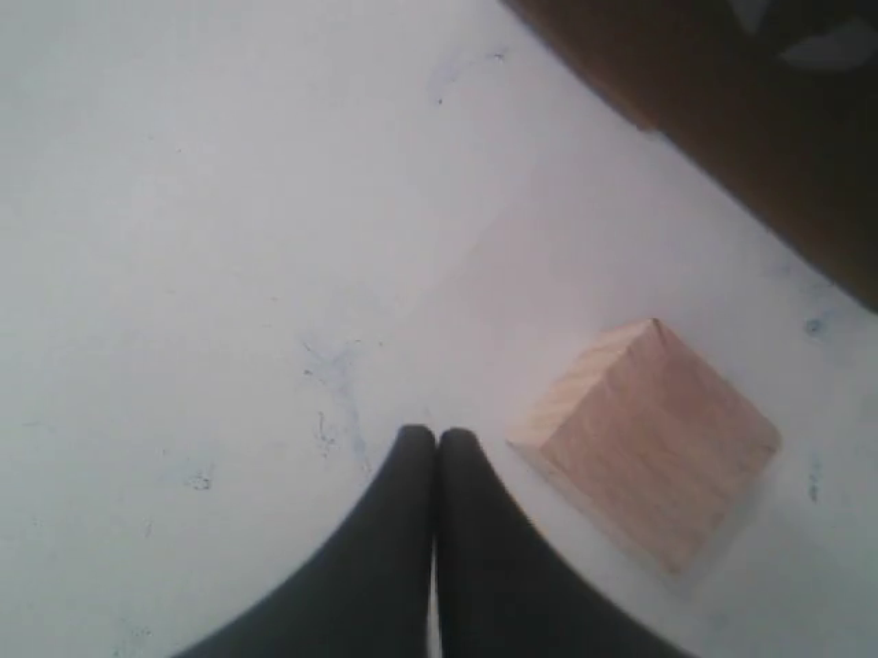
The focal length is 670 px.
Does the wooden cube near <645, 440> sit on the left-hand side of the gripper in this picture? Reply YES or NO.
NO
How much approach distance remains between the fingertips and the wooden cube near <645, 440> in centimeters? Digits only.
8.5
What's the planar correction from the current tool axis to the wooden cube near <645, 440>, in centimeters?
right 6.8; down 4.6
